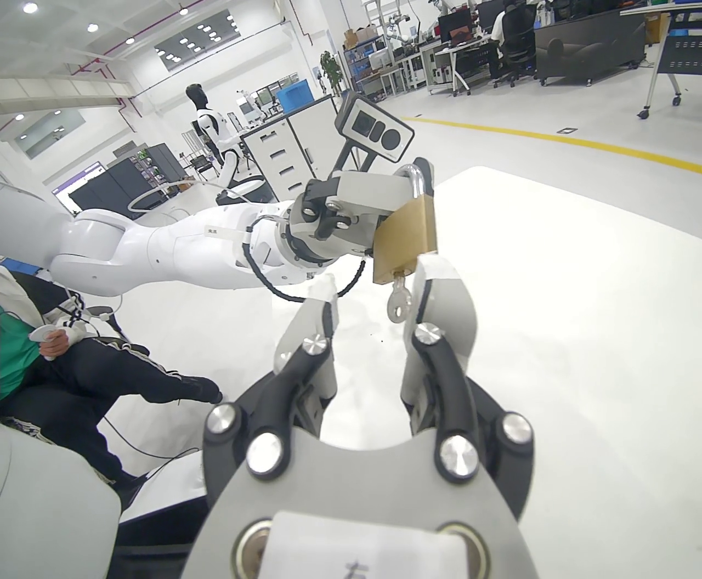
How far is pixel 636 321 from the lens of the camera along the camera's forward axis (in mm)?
267

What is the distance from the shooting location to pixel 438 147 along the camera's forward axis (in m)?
2.86

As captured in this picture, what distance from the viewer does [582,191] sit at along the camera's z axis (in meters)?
1.51

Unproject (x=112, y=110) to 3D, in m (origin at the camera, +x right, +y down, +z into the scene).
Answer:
(-4.837, -3.353, 4.672)

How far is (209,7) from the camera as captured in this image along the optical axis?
4489 millimetres

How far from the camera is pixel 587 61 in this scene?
2.63 meters

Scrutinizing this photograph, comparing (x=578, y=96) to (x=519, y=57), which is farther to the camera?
(x=519, y=57)

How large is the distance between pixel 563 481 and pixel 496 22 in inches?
205.16

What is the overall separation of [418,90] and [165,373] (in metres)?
6.68

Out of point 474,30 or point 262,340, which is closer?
point 262,340

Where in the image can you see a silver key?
(397, 304)

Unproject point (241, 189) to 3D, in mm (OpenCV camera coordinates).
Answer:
(-1290, -1013, 2915)

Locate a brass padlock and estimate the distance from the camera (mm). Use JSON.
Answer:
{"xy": [406, 242], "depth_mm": 135}

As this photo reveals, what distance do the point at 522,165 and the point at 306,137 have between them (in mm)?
1657

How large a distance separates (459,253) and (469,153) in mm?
2482

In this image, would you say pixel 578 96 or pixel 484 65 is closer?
pixel 578 96

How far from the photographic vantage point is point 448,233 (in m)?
0.50

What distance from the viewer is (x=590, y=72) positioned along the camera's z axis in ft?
8.82

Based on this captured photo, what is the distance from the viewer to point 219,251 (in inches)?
11.64
